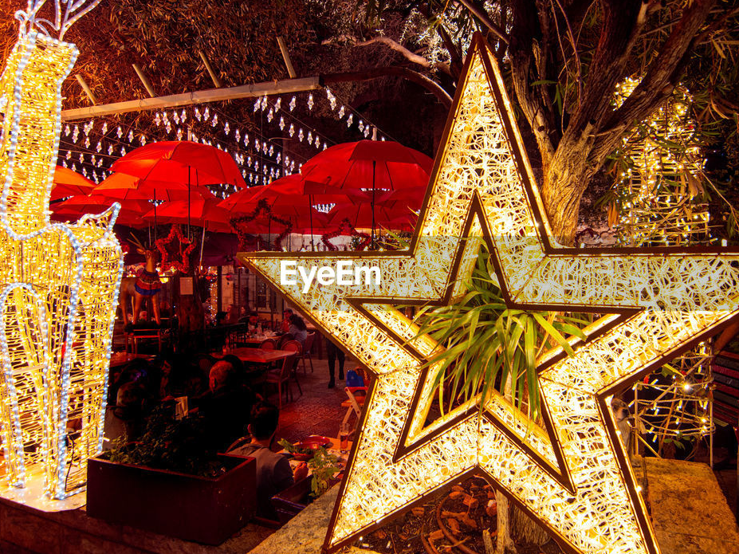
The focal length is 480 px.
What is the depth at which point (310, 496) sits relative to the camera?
3177 millimetres

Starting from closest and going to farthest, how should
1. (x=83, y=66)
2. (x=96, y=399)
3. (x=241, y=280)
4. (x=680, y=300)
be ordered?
(x=680, y=300)
(x=96, y=399)
(x=83, y=66)
(x=241, y=280)

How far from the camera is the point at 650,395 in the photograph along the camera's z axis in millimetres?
4555

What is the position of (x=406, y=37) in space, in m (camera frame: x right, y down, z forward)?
(0.52, -3.30, 6.51)

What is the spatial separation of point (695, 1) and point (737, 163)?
5478 millimetres

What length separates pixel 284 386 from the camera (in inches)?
367

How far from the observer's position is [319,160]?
694cm

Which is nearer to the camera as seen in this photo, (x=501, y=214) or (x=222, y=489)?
(x=501, y=214)

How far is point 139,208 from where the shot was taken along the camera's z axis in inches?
432

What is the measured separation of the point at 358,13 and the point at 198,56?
2.19 meters

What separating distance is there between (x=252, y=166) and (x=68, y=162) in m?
7.92

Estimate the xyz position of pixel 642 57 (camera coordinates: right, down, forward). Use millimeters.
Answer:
(1757, -1410, 2917)

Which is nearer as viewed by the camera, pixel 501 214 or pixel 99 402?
pixel 501 214

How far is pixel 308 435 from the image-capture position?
6.78 metres

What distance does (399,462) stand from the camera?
2183 mm

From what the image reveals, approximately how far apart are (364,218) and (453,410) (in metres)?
8.96

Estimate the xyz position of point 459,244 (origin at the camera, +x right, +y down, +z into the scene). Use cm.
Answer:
(40, -14, 206)

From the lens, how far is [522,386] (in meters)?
2.12

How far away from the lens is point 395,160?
20.8ft

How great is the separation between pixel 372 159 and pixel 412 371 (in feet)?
14.9

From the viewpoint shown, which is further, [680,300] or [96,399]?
[96,399]

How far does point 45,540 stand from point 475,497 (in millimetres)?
3113

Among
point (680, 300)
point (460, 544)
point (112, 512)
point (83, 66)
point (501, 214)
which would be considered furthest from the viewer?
point (83, 66)
